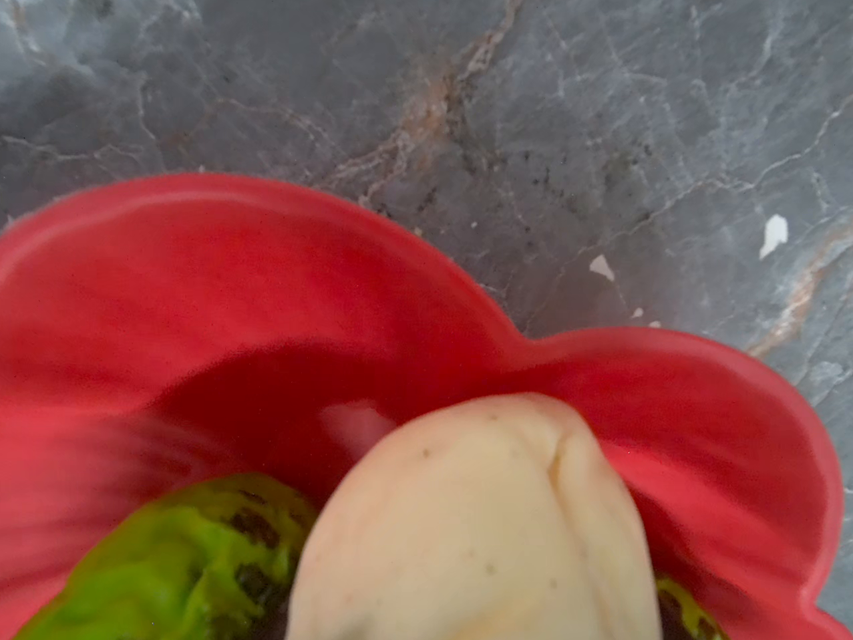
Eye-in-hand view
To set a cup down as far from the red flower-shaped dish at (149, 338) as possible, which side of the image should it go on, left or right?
right
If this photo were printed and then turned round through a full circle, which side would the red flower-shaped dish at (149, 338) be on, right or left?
left
